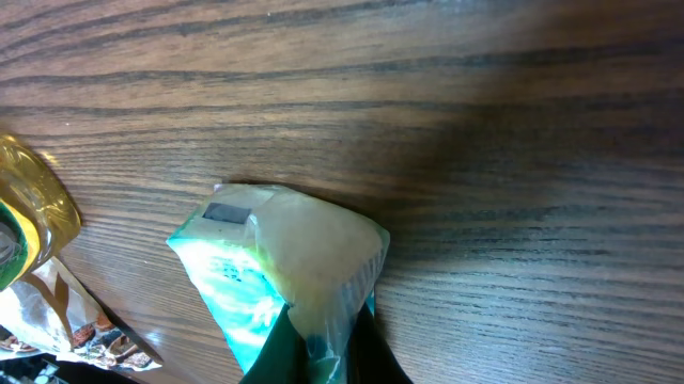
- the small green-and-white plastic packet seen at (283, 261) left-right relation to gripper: Left.
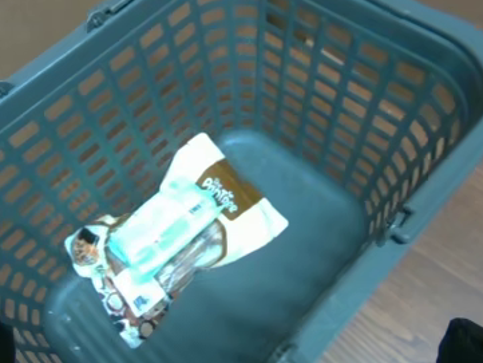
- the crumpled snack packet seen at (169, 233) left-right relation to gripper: Left.
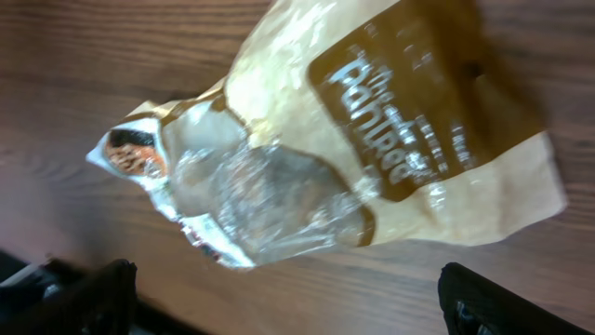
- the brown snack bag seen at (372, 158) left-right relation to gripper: Right.
